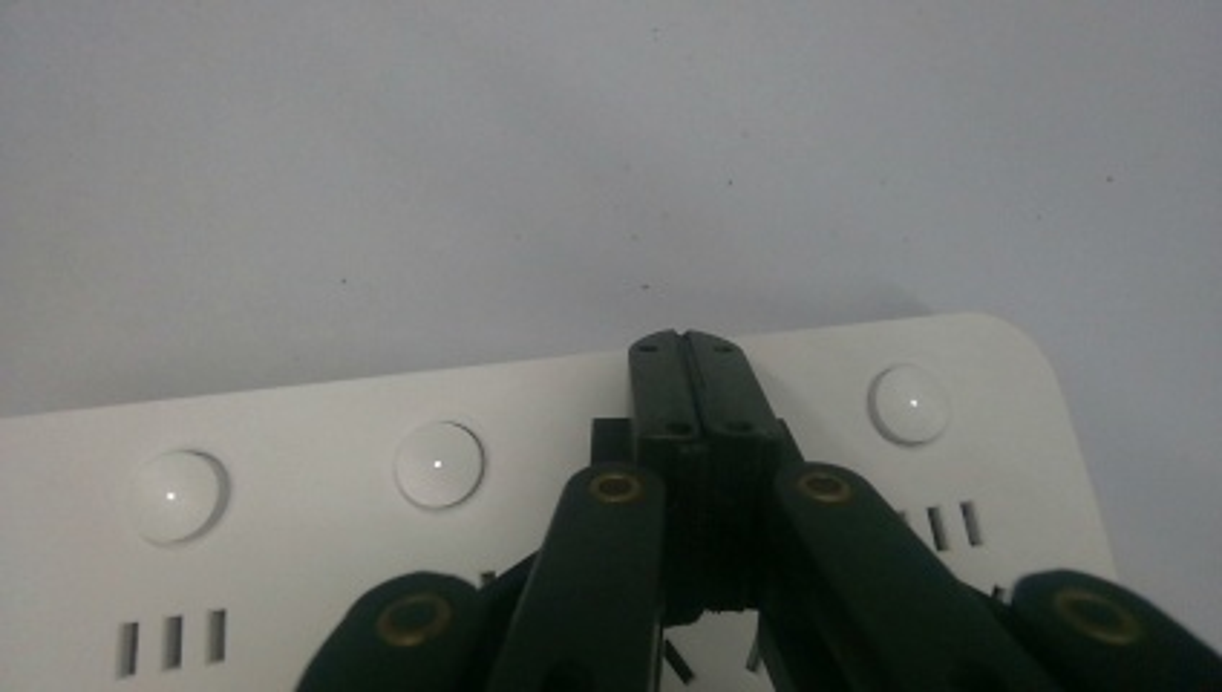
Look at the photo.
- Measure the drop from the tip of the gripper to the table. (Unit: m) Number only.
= 0.031
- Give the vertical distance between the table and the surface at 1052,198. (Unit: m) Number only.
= 0.000
